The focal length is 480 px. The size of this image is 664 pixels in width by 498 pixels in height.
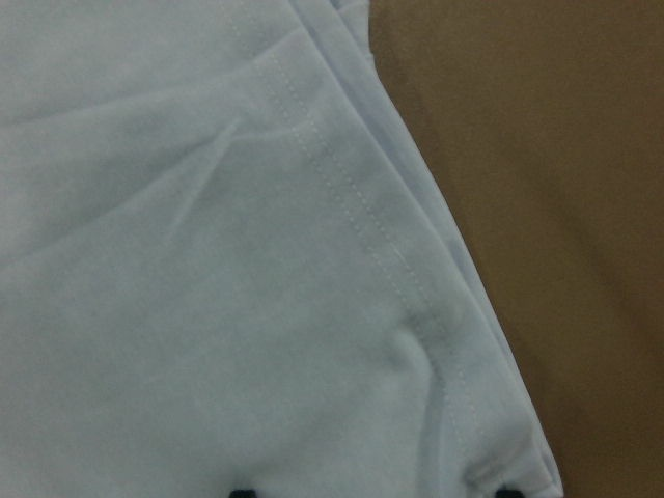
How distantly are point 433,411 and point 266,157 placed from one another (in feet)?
0.306

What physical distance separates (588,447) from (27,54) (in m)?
0.216

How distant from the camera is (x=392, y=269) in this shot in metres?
0.147

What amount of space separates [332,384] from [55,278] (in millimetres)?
94

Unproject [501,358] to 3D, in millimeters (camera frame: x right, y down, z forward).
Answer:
(50, 33, 142)

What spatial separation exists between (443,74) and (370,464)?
0.123m

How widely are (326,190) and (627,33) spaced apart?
109mm

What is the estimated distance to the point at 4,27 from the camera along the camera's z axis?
0.525ft

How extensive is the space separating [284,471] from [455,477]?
0.050m

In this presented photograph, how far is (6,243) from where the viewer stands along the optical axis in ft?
0.506

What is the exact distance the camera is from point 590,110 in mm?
151

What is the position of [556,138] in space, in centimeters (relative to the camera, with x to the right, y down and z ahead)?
(7.0, -3.4, 15.0)

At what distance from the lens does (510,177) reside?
0.150m

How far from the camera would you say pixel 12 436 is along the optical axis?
14.8 cm

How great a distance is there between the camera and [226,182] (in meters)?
0.152

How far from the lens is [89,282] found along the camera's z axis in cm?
15.2

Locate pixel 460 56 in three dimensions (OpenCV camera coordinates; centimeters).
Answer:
(4.1, -6.2, 15.5)

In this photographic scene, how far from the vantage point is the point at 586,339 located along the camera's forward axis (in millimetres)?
143
